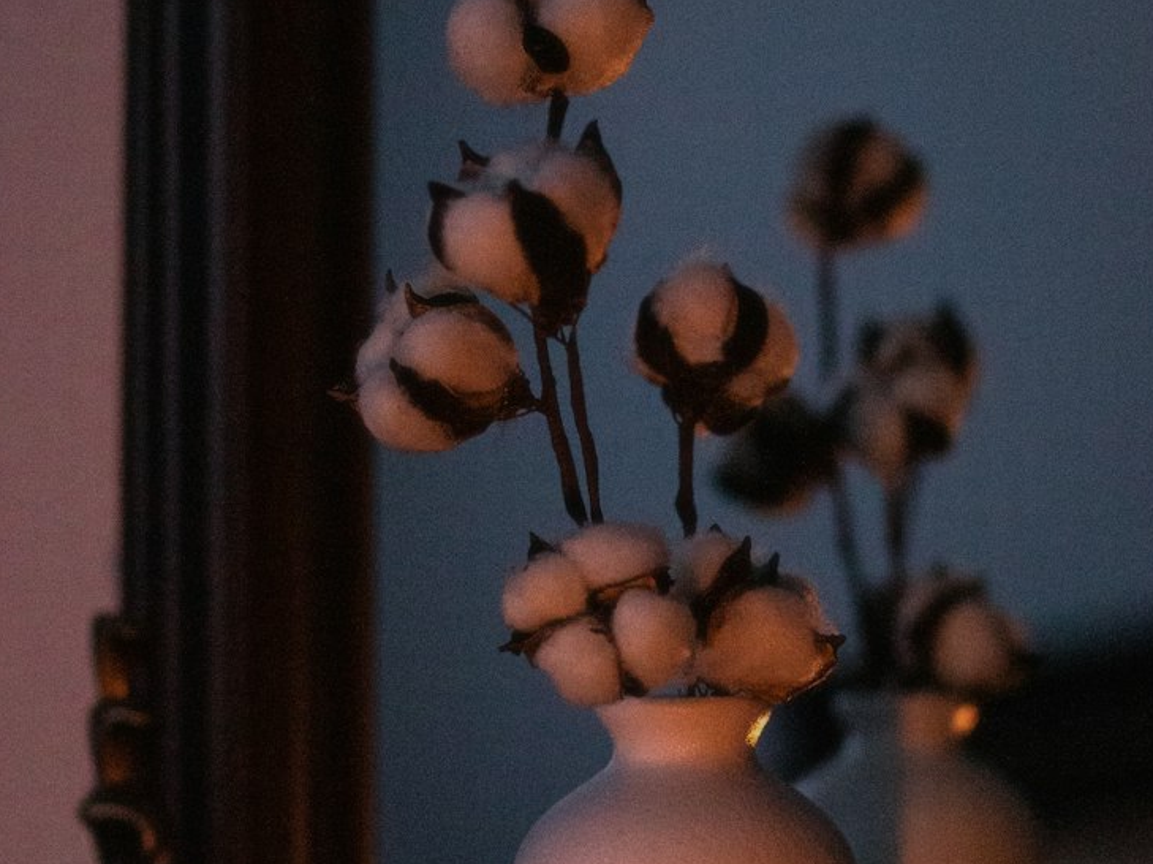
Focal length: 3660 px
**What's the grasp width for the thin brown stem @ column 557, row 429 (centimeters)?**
0.4 centimeters

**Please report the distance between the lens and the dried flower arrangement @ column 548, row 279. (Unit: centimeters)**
85.8 centimeters

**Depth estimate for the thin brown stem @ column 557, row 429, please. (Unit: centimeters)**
89.4 centimeters

